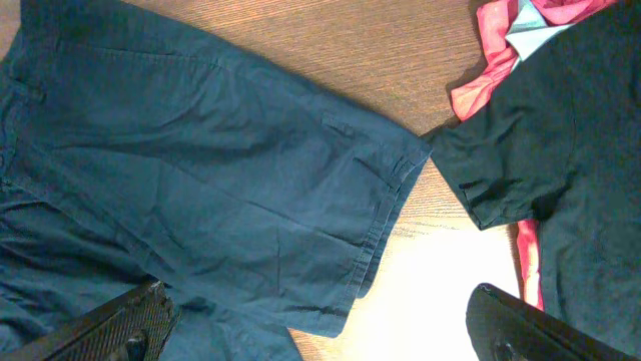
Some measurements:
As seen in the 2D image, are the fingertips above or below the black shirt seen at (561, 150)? below
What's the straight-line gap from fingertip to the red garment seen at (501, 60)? about 352 millimeters
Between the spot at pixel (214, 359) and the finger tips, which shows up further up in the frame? the finger tips
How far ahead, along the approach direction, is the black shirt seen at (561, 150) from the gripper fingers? about 252 millimeters
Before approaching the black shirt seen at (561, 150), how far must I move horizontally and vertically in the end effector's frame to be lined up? right 256 millimeters, down 43 millimeters
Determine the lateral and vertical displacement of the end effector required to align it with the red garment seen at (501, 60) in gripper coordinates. right 192 millimeters, up 44 millimeters
